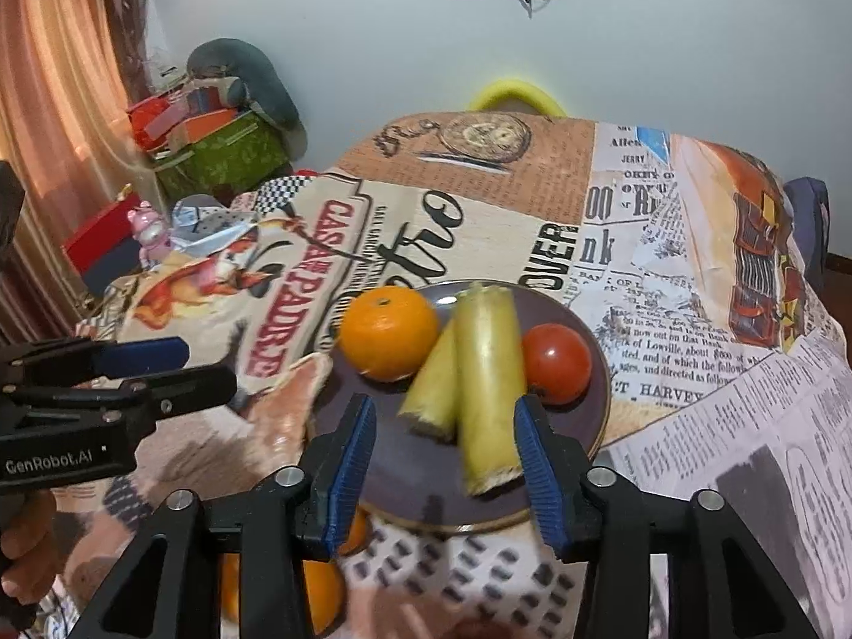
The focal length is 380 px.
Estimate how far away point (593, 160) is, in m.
0.445
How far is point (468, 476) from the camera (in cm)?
17.9
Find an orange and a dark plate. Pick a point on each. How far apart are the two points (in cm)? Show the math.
Orange: pixel (390, 325), depth: about 23.4 cm
Dark plate: pixel (414, 486), depth: about 19.7 cm
Difference across the image: about 9.1 cm
Depth difference = 23.4 - 19.7 = 3.7 cm
Total distance = sqrt(difference across the image^2 + depth difference^2) = sqrt(9.1^2 + 3.7^2) = 9.8 cm
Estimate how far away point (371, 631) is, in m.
0.142
